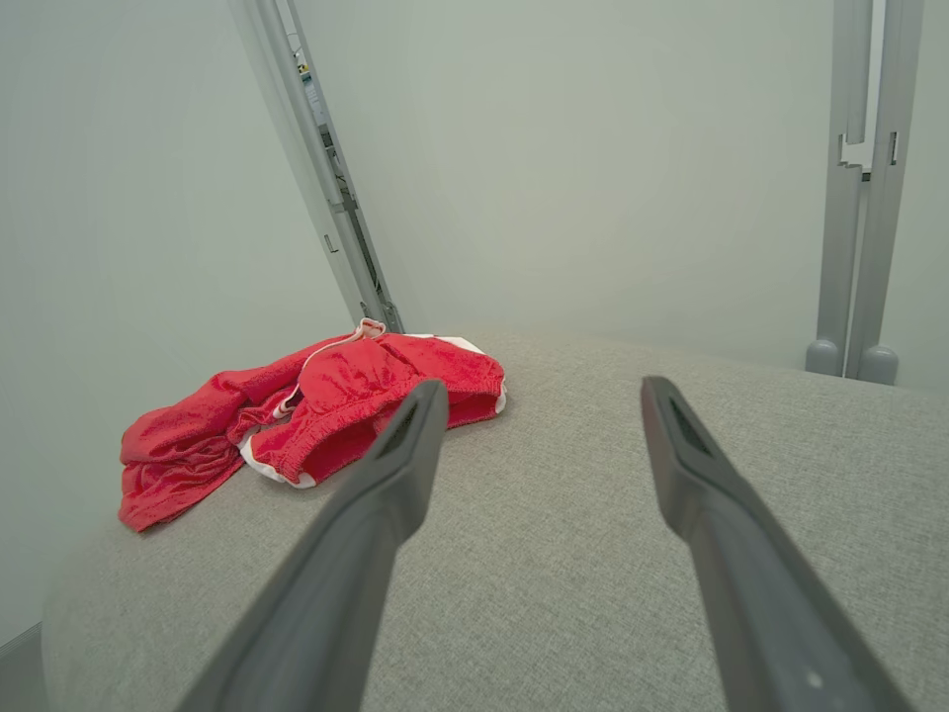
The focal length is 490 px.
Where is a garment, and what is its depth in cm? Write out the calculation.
Position in the image: (185, 443)
Edges: (123, 482), (478, 350)
Size in pixels = √((478 − 123)² + (482 − 350)²) = 379 px
True size ≈ 33.1 cm
Distance = focal length × true size / size in pixels = 490 × 33.1 / 379 = 42.8 cm
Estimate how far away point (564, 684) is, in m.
0.208
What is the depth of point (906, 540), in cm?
23.2
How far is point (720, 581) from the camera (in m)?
0.070
